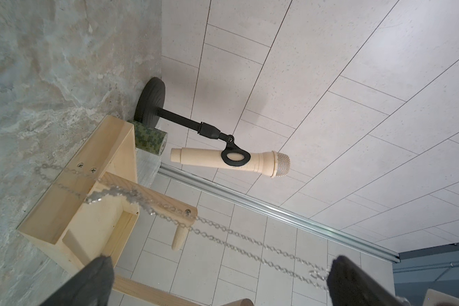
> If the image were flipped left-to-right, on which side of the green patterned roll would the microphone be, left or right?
Left.
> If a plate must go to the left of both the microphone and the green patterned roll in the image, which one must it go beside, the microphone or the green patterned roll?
The green patterned roll.
